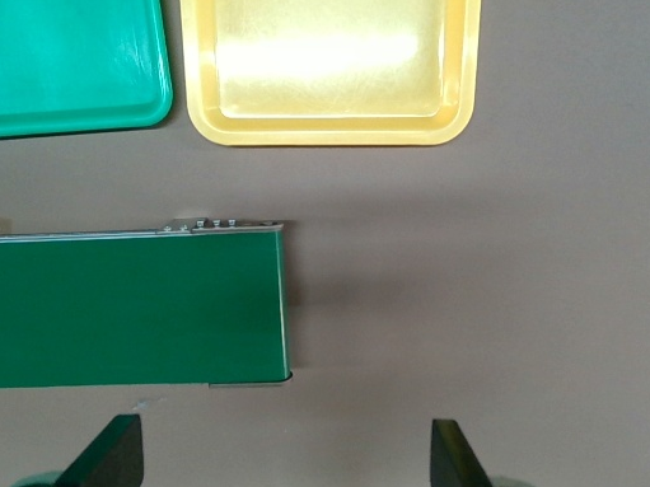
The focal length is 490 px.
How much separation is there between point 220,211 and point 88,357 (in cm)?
19.3

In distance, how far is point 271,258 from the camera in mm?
453

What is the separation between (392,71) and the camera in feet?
1.554

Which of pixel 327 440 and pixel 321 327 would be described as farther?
pixel 327 440

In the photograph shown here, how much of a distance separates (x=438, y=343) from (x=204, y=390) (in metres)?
0.271

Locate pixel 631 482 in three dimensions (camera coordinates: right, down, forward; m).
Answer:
(0.369, 0.288, 0.583)

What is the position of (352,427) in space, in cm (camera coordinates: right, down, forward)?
(3.2, 21.5, 56.9)

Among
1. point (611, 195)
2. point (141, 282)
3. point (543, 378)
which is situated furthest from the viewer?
point (543, 378)

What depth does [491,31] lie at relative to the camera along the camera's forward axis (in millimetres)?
463

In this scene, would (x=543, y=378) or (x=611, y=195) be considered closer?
(x=611, y=195)

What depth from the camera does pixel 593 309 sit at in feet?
1.738

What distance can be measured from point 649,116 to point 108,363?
58.2 cm

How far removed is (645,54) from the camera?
1.530 feet

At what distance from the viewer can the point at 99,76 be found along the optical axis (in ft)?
1.564

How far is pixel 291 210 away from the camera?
508mm

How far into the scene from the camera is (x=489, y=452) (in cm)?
57.5

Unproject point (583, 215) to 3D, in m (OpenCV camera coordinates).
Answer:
(0.266, -0.029, 0.505)

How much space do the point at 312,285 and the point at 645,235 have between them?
0.352 meters

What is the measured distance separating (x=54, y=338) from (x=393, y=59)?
424 millimetres

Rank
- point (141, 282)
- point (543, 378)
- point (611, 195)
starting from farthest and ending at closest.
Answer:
point (543, 378) → point (611, 195) → point (141, 282)

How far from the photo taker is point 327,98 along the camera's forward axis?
480mm

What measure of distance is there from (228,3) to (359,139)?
0.176 m
